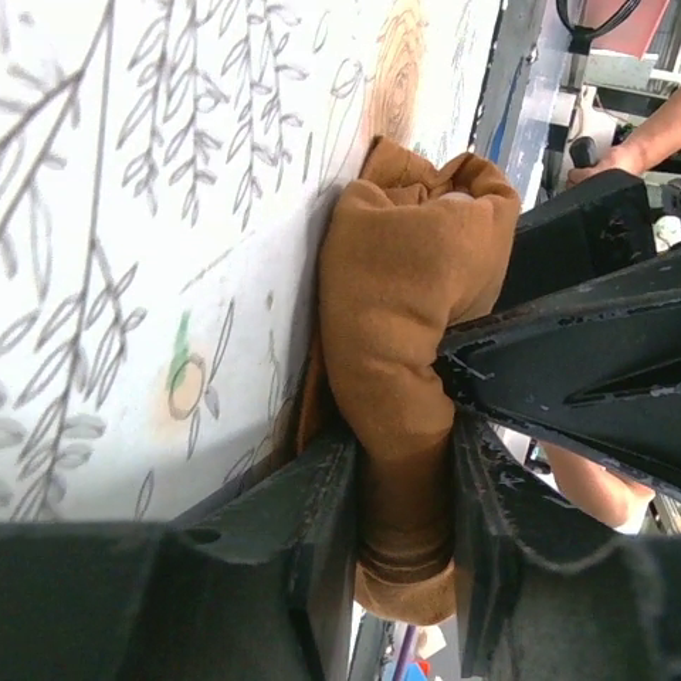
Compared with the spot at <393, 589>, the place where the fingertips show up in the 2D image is higher.
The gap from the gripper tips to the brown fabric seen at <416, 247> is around 5.3 centimetres.
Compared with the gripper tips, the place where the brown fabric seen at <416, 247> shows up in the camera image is higher.
